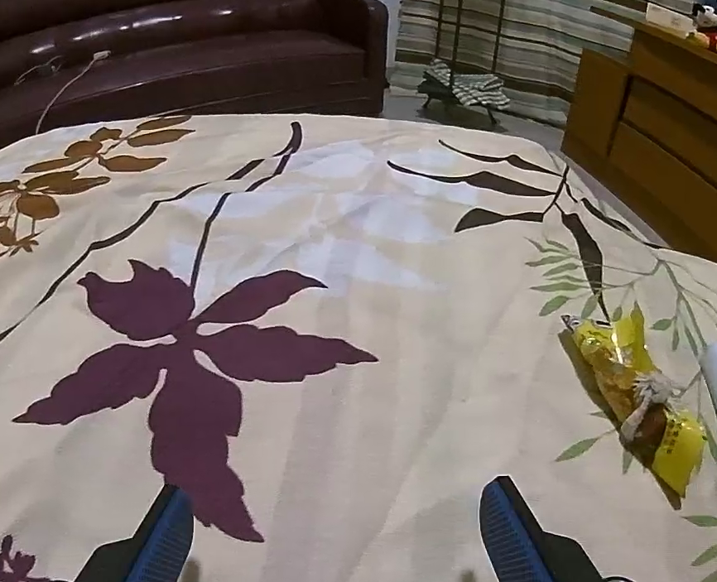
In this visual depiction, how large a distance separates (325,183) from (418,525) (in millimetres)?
235

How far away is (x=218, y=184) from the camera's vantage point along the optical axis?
0.294 m

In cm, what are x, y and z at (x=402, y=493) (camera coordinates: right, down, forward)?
(1.4, 6.0, 14.2)

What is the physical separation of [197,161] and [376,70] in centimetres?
180.1

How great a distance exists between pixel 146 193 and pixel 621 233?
29.8 cm

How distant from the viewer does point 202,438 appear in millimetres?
152

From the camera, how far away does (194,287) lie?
211mm

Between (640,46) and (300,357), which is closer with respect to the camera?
(300,357)

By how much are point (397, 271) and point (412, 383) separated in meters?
0.066

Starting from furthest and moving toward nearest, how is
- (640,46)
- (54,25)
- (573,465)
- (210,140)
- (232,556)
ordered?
(54,25)
(640,46)
(210,140)
(573,465)
(232,556)

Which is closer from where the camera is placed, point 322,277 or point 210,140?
point 322,277

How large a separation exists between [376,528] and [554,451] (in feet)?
0.224

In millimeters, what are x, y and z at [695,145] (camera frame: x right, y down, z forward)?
(1069, -506, 1324)

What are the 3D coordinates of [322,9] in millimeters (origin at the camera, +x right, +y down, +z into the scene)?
(-146, -1294, 2063)

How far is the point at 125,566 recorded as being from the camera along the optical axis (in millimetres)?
74

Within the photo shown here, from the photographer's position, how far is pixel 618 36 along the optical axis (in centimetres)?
189.6

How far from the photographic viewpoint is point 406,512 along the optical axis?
138 millimetres

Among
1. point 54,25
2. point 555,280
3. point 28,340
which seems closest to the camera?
point 28,340

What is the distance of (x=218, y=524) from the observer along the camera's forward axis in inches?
5.09

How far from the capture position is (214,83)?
164.4 centimetres

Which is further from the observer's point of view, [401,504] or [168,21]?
[168,21]

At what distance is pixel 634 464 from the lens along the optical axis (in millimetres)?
155

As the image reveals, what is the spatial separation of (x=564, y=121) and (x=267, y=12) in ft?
4.815
